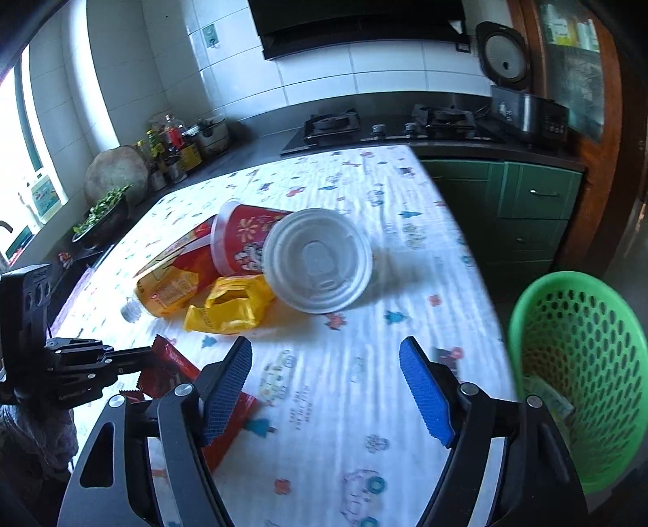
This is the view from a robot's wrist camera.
Can I get the width of the lid at (316,258)? Tell me briefly.
About 9.8 centimetres.
what is distance between the lid at (316,258) and the cup at (241,227)
Tell me briefly.
It comes to 8.1 centimetres.
